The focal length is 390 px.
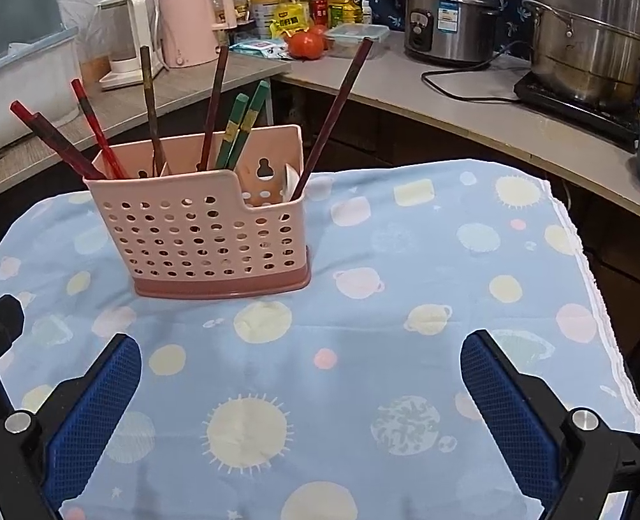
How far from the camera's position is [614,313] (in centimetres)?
67.8

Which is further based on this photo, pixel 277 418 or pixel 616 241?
pixel 616 241

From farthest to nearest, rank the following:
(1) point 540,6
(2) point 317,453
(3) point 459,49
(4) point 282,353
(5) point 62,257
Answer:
(3) point 459,49
(1) point 540,6
(5) point 62,257
(4) point 282,353
(2) point 317,453

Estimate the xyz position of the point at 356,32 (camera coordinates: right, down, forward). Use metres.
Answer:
(0.099, -0.583, 0.900)

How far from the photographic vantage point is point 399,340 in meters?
0.332

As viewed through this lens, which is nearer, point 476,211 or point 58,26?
point 476,211

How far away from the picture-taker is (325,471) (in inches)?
10.07

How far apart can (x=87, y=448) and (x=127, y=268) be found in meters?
0.330

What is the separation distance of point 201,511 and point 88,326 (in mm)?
220

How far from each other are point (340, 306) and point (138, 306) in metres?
0.202

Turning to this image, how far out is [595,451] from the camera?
54 mm

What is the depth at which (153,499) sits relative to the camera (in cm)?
23.4

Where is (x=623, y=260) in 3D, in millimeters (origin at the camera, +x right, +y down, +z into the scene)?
(591, 16, 604)

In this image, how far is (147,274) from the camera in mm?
365

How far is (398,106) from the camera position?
0.675 meters

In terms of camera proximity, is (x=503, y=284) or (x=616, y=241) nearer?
(x=503, y=284)

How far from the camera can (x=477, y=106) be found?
68.3 cm

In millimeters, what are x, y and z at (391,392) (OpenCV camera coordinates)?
(57, 105, 298)

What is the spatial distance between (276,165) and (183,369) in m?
0.200

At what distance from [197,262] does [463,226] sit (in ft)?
0.930

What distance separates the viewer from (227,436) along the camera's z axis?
27.7cm

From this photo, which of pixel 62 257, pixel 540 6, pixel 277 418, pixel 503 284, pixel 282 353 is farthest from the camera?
pixel 540 6

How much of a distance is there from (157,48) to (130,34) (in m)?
0.079
